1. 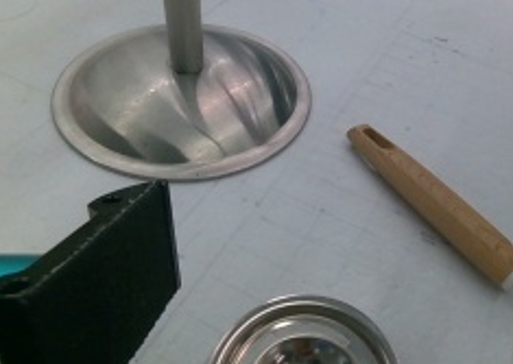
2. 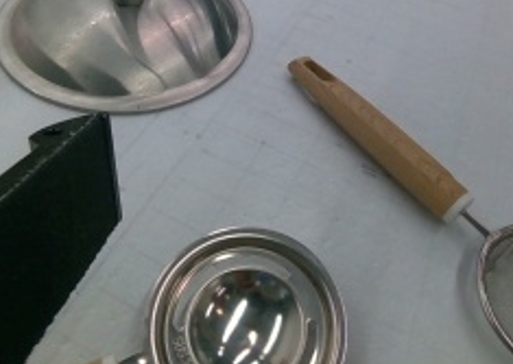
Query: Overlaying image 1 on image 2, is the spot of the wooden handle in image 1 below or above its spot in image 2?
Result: below
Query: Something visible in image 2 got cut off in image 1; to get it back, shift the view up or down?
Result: down
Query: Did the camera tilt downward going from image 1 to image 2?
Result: yes
